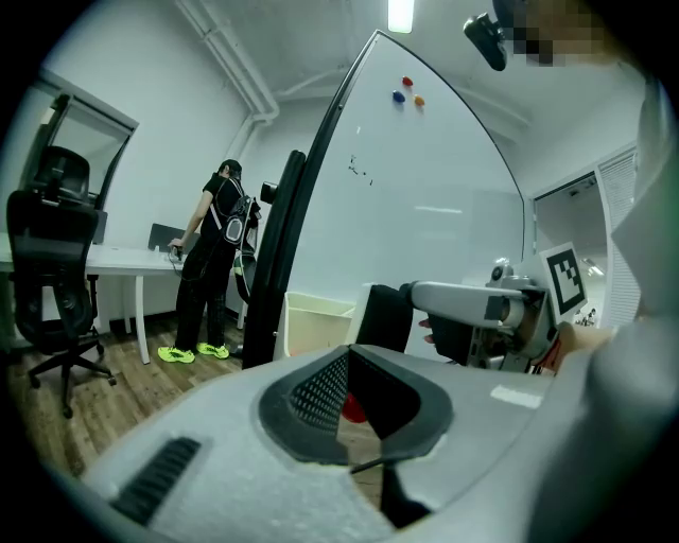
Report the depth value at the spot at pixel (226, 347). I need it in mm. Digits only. 1267
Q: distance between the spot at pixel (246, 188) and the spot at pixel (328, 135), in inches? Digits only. 83.9
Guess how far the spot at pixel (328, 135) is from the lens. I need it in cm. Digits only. 18.3
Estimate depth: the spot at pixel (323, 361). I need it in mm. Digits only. 83
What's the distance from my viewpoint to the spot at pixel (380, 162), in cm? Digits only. 21.8
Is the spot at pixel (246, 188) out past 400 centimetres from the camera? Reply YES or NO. NO
